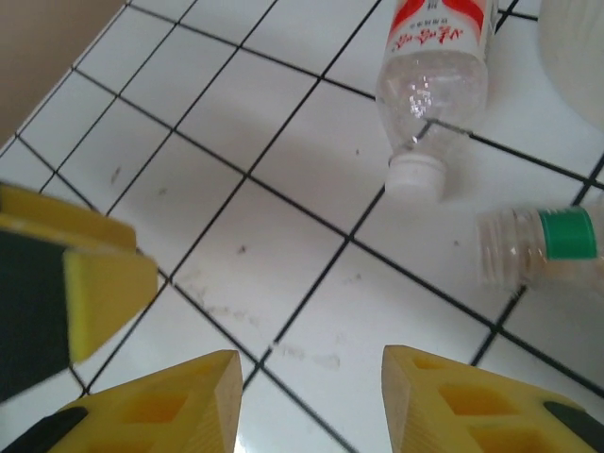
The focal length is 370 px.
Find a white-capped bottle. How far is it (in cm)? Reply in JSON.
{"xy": [432, 82], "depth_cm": 20.5}
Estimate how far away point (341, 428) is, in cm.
20.8
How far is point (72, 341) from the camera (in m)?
0.11
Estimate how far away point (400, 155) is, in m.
0.21
